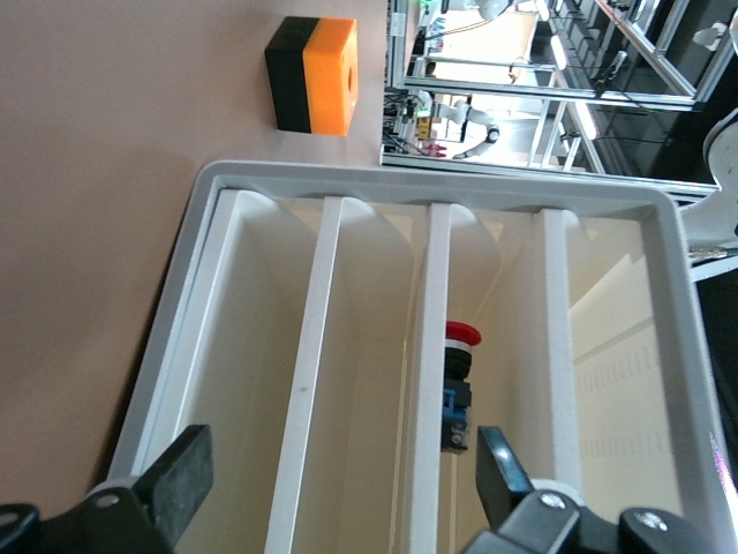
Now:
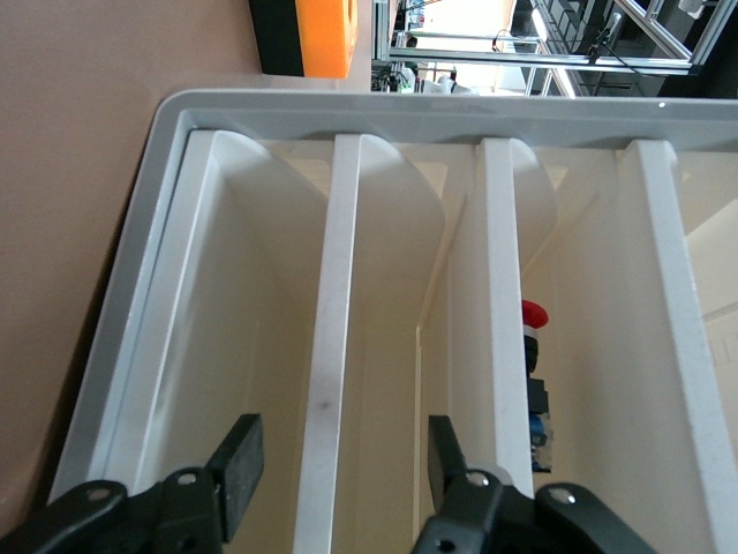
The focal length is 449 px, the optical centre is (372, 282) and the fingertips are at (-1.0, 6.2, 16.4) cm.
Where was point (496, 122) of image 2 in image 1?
[442, 191]
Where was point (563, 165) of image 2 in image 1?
[499, 222]
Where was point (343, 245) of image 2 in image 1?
[323, 279]
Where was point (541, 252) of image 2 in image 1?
[493, 284]
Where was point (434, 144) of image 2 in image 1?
[398, 204]
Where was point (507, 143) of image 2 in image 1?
[449, 208]
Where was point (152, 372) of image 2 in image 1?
[182, 385]
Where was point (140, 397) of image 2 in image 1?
[172, 403]
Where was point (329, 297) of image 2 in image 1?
[311, 316]
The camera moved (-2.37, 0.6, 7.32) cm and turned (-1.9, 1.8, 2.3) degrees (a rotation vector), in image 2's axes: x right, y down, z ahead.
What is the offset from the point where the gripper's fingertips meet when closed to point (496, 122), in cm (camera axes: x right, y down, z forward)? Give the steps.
In image 1: (442, 191)
Lens distortion: small
Without the rotation = (442, 191) rotated by (1.9, -1.8, -2.3) degrees = (424, 173)
Shift in x = 424 - 496 = -72 px
Pixels from centre = 424 - 372 = 52 px
Depth = (focal length * move right - pixels from centre * move ahead) / shift = (449 * (-2.37) - 52 * 7.32) / (-72) = (-1064.13 - 380.64) / (-72) = -1444.77 / (-72) = 20.1 cm
Right of the camera = (x - centre x) * depth / focal length = (496 - 372) * 20.1 / 449 = 5.6 cm
Down from the camera = (y - centre y) * depth / focal length = (122 - 282) * 20.1 / 449 = -7.2 cm
Offset = (right, down, depth) - fingertips = (5.6, -7.2, 20.1) - (-1.0, 6.2, 16.4) = (6.6, -13.4, 3.7) cm
Is that point where the fingertips would close? no
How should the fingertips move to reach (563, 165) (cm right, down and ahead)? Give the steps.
In image 1: (499, 222)
Lens distortion: small
Without the rotation = (499, 222) rotated by (1.9, -1.8, -2.3) degrees = (482, 203)
Shift in x = 482 - 563 = -81 px
Pixels from centre = 482 - 372 = 110 px
Depth = (focal length * move right - pixels from centre * move ahead) / shift = (449 * (-2.37) - 110 * 7.32) / (-81) = (-1064.13 - 805.2) / (-81) = -1869.33 / (-81) = 23.1 cm
Right of the camera = (x - centre x) * depth / focal length = (563 - 372) * 23.1 / 449 = 9.8 cm
Down from the camera = (y - centre y) * depth / focal length = (165 - 282) * 23.1 / 449 = -6.0 cm
Offset = (right, down, depth) - fingertips = (9.8, -6.0, 23.1) - (-1.0, 6.2, 16.4) = (10.8, -12.2, 6.7) cm
Is that point where the fingertips would close? no
